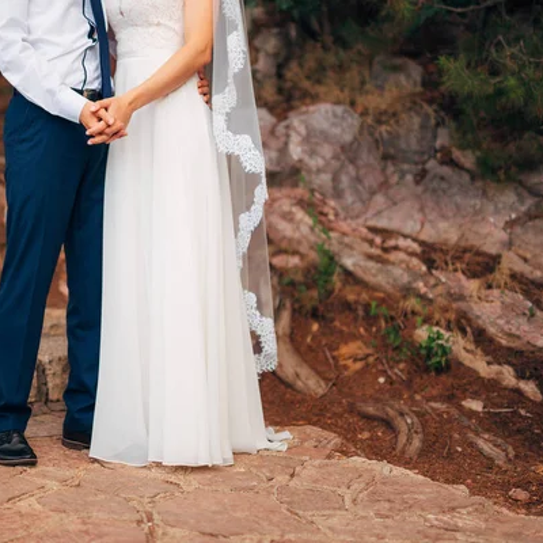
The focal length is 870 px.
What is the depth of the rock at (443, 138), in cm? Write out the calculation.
Edges: (442, 126), (442, 149)
Physical span ≈ 14.1 cm
Span in pixels = 149 - 126 = 23 px
Distance = focal length * physical span / span in pixels = 870 * 14.1 / 23 = 533.3 cm
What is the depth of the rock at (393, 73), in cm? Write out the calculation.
Edges: (370, 73), (423, 73)
Physical span ≈ 33.8 cm
Span in pixels = 423 - 370 = 53 px
Distance = focal length * physical span / span in pixels = 870 * 33.8 / 53 = 554.8 cm
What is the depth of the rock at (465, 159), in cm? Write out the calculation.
Edges: (450, 151), (477, 164)
Physical span ≈ 17.7 cm
Span in pixels = sqrt((477 - 450)^2 + (164 - 151)^2) = 30 px
Distance = focal length * physical span / span in pixels = 870 * 17.7 / 30 = 513.3 cm
